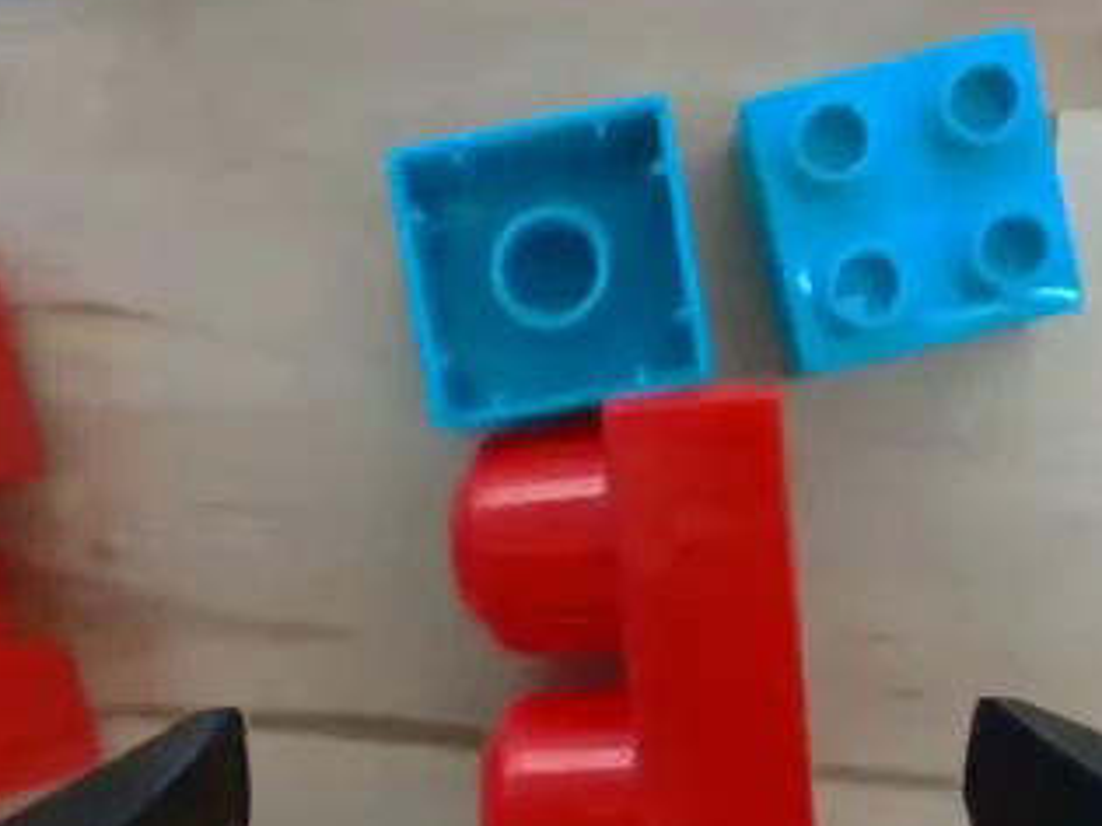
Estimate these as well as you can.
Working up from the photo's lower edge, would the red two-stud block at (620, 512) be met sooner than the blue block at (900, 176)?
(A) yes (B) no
(A)
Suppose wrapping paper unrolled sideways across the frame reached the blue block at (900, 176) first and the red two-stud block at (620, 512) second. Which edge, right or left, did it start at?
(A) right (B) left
(A)
